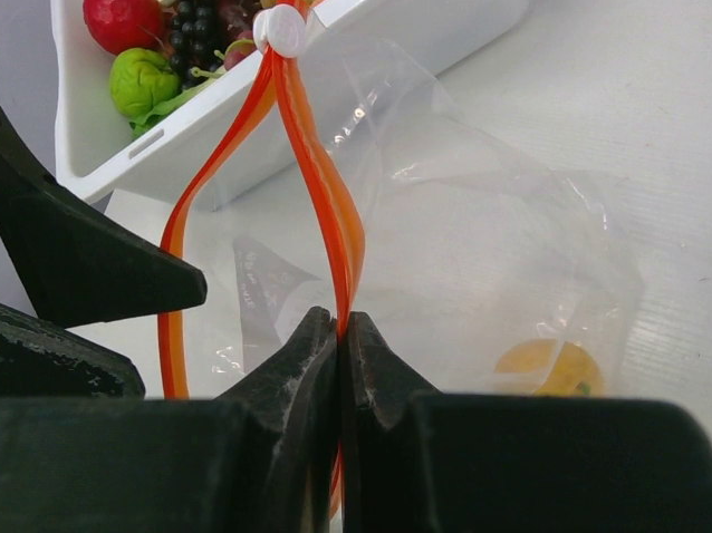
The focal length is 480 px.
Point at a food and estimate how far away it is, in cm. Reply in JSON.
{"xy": [135, 31], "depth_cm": 46.4}
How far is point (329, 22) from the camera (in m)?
0.296
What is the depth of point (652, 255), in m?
0.312
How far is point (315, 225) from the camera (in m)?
0.445
